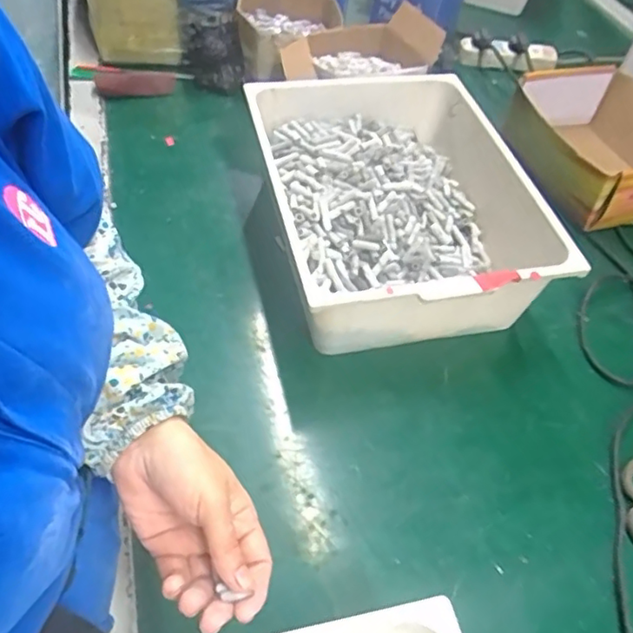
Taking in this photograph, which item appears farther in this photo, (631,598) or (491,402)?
(491,402)

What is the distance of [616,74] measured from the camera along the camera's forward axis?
91.7 cm

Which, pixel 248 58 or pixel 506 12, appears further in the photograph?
pixel 506 12

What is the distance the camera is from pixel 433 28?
32.53 inches

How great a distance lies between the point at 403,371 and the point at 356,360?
0.050 meters

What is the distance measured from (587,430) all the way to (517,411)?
0.231 feet

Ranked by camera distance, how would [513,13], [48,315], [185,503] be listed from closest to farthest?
1. [48,315]
2. [185,503]
3. [513,13]

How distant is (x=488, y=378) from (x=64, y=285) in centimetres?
47.0

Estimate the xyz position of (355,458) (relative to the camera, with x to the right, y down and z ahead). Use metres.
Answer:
(0.037, 0.134, 0.557)

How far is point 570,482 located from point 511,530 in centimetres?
8.1

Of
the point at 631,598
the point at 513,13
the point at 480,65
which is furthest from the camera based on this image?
the point at 513,13

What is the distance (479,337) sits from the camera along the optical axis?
0.668m

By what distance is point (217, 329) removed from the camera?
0.634 m

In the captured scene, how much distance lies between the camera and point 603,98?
938 millimetres

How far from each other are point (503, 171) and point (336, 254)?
23.2cm

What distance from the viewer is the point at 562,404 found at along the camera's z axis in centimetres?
61.5

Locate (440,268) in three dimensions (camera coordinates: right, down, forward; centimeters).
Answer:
(14.4, -5.5, 68.6)

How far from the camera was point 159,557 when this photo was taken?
13.75 inches

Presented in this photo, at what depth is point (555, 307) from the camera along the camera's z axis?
0.693m

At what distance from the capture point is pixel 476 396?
610 millimetres

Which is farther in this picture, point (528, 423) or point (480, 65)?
point (480, 65)

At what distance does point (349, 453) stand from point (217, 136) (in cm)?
53.4

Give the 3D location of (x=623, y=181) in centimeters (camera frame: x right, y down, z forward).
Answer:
(37.1, -16.4, 72.0)
